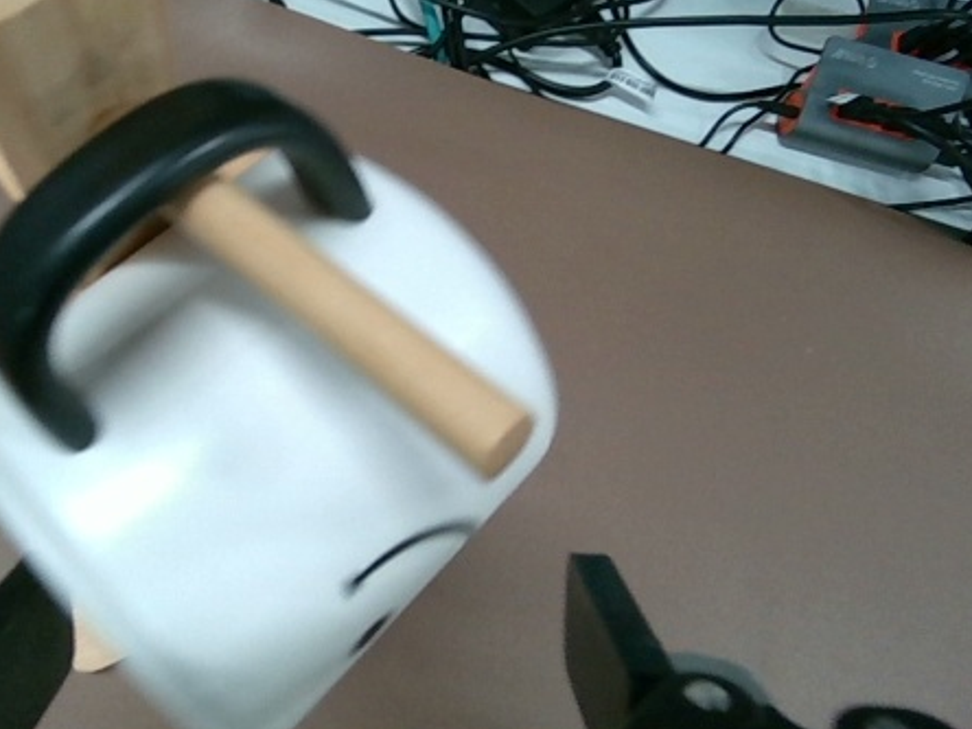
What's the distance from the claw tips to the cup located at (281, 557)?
Roughly 0.043 meters

